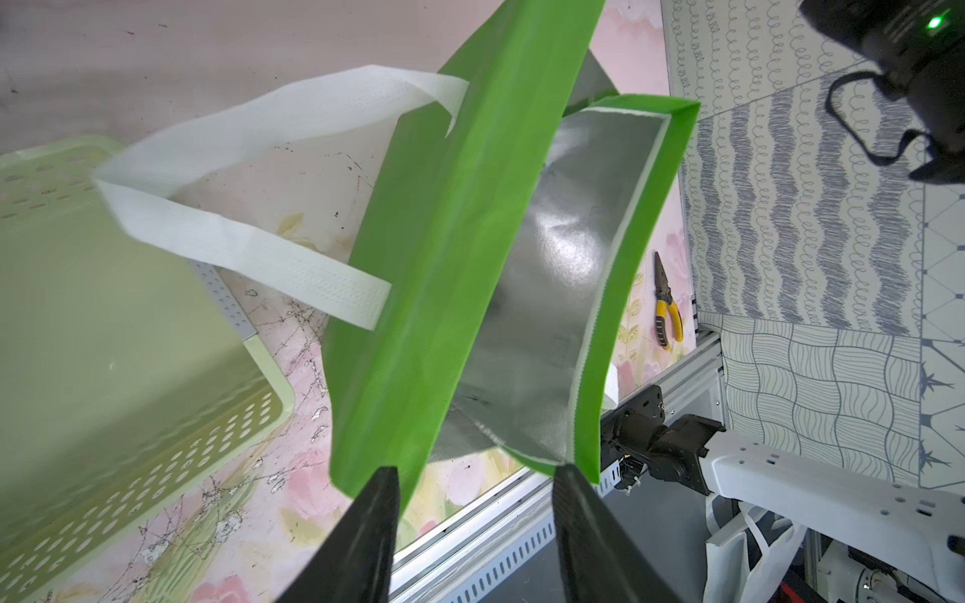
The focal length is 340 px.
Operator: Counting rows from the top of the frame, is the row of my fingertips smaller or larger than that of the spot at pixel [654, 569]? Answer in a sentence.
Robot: The row number is smaller for the fingertips.
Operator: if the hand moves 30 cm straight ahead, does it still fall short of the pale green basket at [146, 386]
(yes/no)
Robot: No.
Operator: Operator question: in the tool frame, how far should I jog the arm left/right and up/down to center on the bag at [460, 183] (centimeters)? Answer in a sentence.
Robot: Aligning the claw with the bag at [460, 183] in gripper coordinates takes 0.6 cm to the left and 6.5 cm up.
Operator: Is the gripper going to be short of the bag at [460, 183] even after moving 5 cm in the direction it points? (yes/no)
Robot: Yes.
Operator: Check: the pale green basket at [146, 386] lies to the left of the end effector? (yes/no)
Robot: Yes.
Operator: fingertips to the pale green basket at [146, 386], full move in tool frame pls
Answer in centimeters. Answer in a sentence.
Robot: In the end effector's own frame, reaching the pale green basket at [146, 386] takes a move of 27.7 cm to the left, 10.4 cm down and 15.7 cm forward.
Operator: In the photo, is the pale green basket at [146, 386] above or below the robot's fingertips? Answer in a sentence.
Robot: The pale green basket at [146, 386] appears above the robot's fingertips in the photo.
